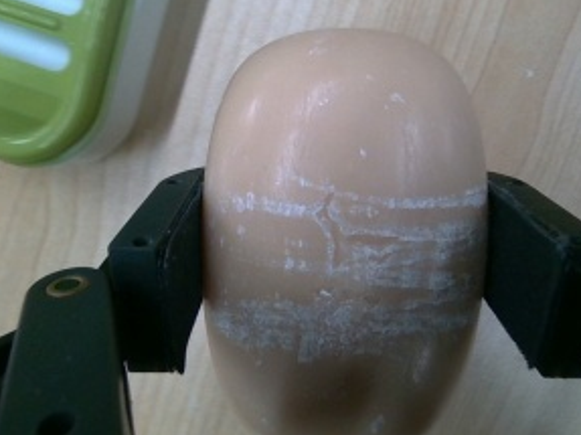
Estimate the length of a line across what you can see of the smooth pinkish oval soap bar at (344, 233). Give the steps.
Real size ≈ 5.0 cm
Edges: (205, 233), (484, 233)
Size in the image = 484 - 205 = 279 px
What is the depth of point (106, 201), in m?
0.15
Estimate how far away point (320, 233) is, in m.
0.07
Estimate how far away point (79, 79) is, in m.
0.11
